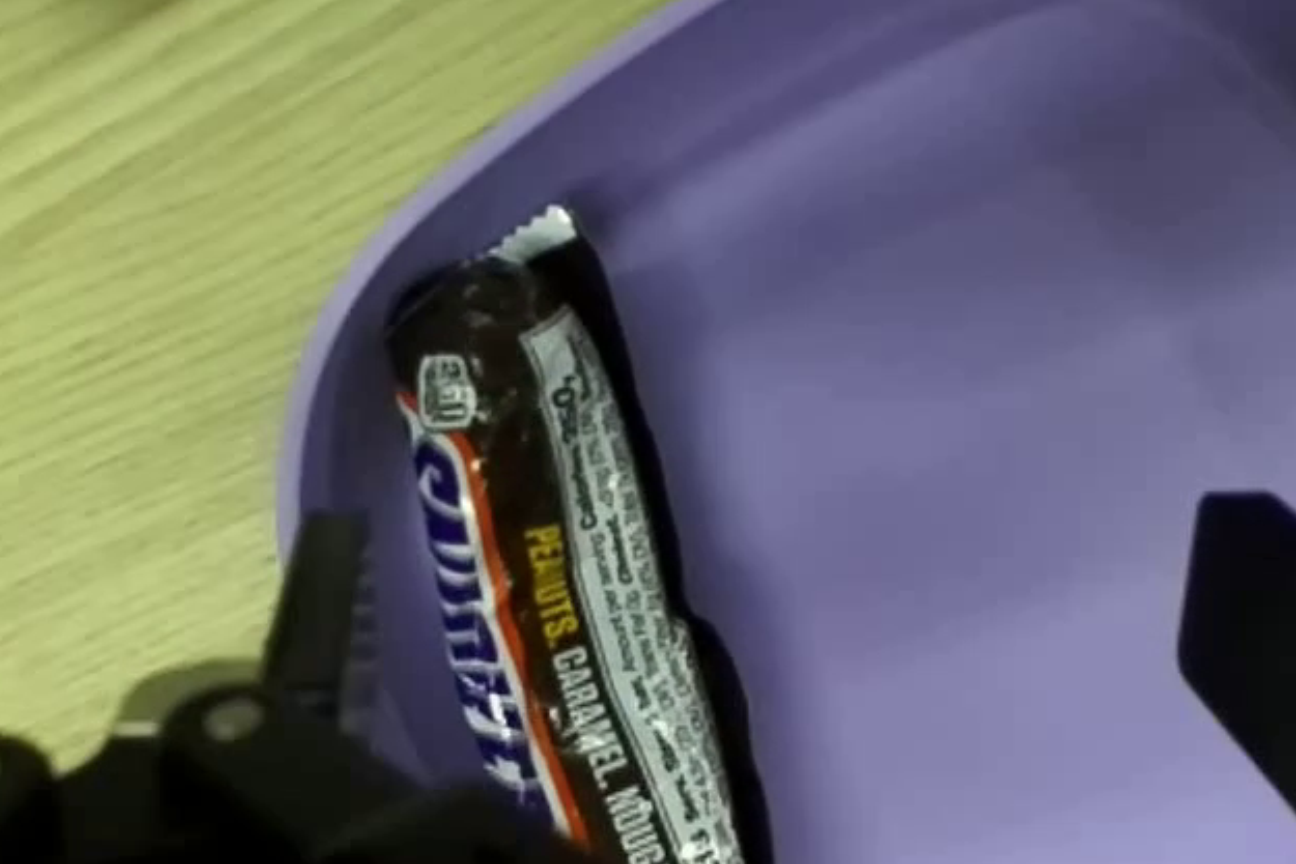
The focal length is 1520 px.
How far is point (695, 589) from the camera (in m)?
0.245
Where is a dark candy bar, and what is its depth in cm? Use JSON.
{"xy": [589, 674], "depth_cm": 22.0}
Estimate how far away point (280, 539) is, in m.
0.221
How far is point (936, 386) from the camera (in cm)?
23.9
